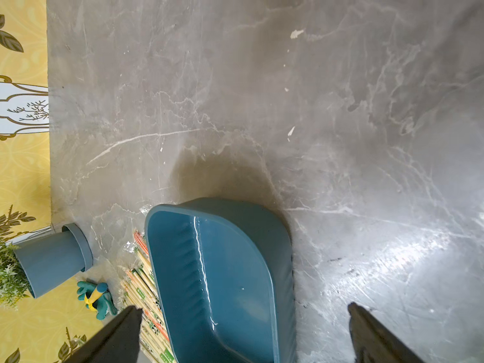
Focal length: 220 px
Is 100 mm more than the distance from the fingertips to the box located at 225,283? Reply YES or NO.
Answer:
NO
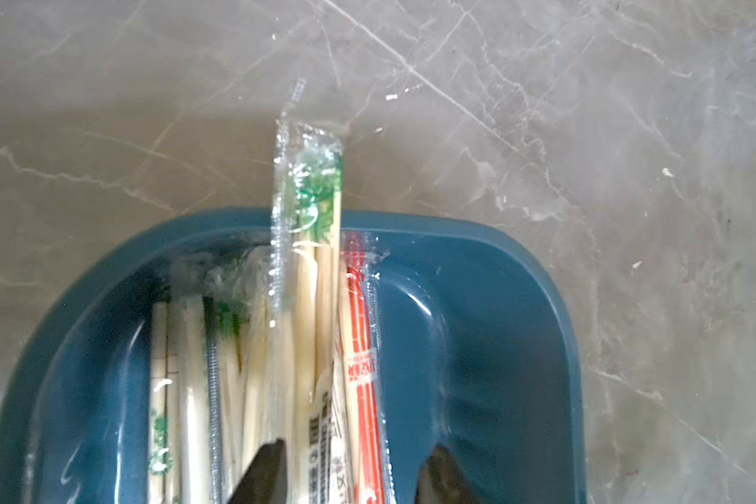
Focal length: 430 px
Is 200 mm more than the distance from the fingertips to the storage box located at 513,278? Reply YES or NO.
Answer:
YES
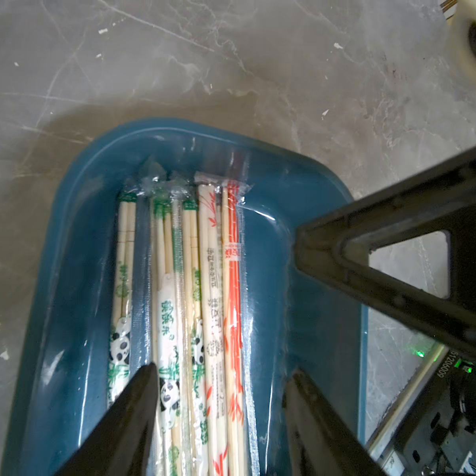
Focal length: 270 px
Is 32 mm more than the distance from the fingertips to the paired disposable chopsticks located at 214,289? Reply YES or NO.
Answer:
NO
